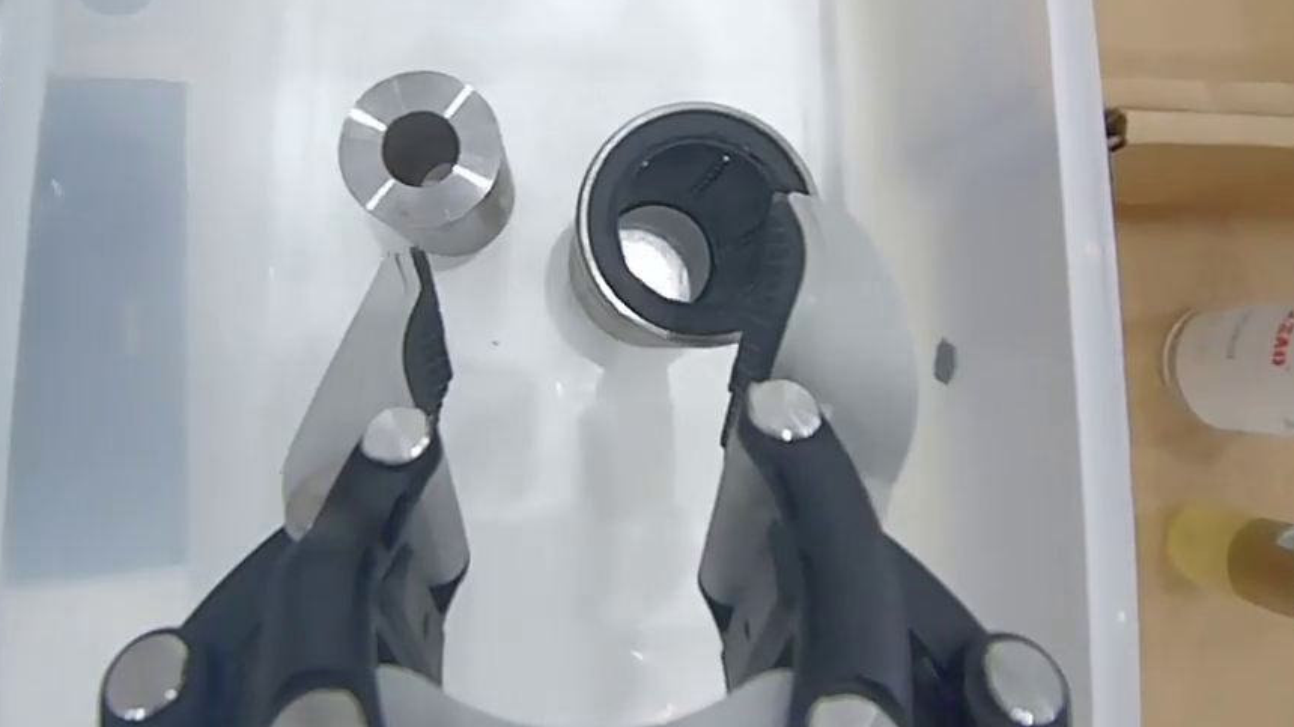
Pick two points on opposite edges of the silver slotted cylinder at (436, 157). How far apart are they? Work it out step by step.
Actual size ≈ 3.7 cm
Edge pixels: (375, 219), (488, 106)
Size in pixels = √((488 - 375)² + (219 - 106)²) = 160 px
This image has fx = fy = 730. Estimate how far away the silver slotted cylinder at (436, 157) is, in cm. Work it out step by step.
Distance = focal length · actual size / size in pixels = 730 · 3.7 / 160 = 16.9 cm
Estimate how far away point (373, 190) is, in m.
0.167
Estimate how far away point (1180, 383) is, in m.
0.214
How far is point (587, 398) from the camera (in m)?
0.214
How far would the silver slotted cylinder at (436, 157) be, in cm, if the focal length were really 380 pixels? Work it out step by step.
Distance = focal length · actual size / size in pixels = 380 · 3.7 / 160 = 8.8 cm
